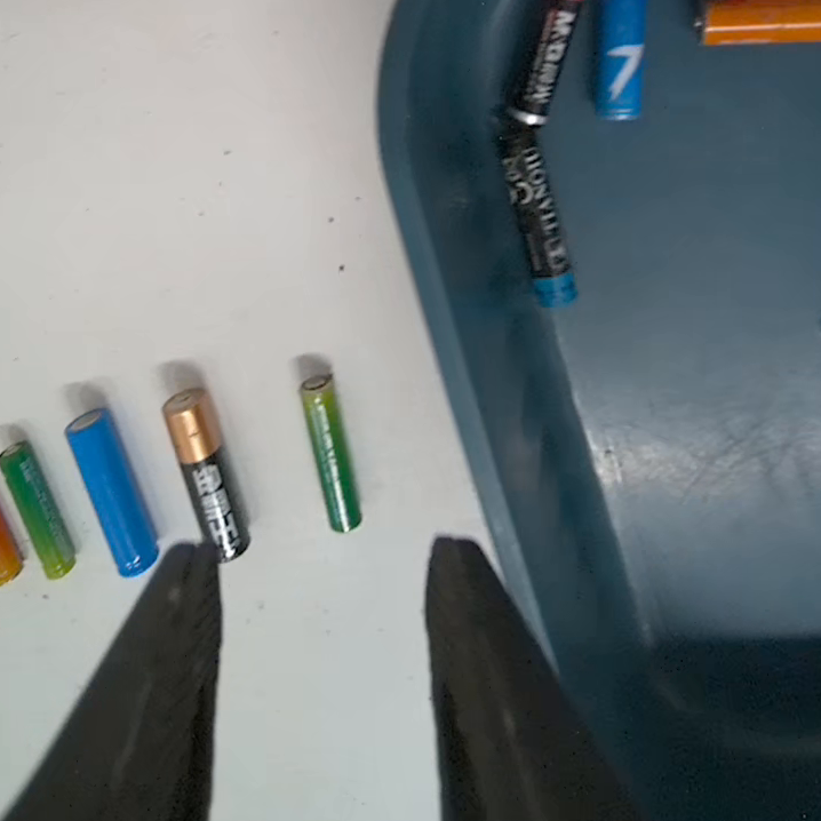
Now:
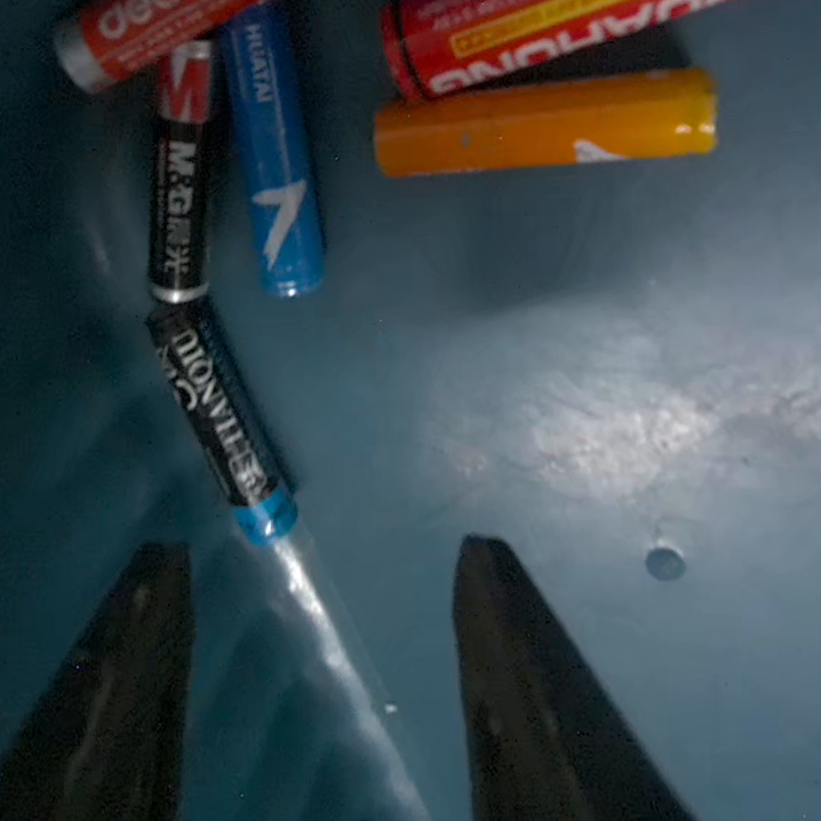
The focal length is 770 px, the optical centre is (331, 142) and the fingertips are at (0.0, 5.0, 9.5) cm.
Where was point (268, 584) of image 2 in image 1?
[547, 343]
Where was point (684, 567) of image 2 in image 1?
out of view
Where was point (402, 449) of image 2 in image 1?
[668, 237]
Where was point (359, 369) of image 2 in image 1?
[643, 180]
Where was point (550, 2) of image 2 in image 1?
out of view
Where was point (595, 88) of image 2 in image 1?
out of view
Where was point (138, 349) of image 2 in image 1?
[489, 160]
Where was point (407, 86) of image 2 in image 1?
out of view
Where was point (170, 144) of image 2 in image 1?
[558, 13]
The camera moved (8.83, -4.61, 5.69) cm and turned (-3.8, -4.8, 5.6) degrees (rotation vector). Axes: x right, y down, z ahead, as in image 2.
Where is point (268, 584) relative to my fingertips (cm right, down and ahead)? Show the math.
In image 1: (547, 343)
Lens distortion: small
With the camera's turn undone = (547, 343) rotated by (3.8, 4.8, -5.6) degrees = (631, 269)
Disparity in x = 631 - 268 = 363 px
Pixels from centre = 631 - 331 = 300 px
Depth = (focal length · move right - pixels from centre · move ahead) / disparity = (770 · 8.83 - 300 · 5.69) / 363 = (6799.1 - 1707) / 363 = 5092.1 / 363 = 14.0 cm
Right of the camera ≈ -1.2 cm
Down from the camera ≈ 7.5 cm
Offset = (right, down, depth) - fingertips = (-1.2, 7.5, 14.0) - (0.0, 5.0, 9.5) = (-1.2, 2.5, 4.5) cm
Between the fingers? no
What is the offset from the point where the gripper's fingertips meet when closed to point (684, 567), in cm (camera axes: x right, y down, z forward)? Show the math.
In image 1: out of view, so can't triangulate
Estimated depth ≈ 12.4 cm
Right of the camera ≈ 5.7 cm
Down from the camera ≈ 6.4 cm
Offset = (right, down, depth) - fingertips = (5.7, 6.4, 12.4) - (0.0, 5.0, 9.5) = (5.7, 1.4, 2.9) cm
Between the fingers? no
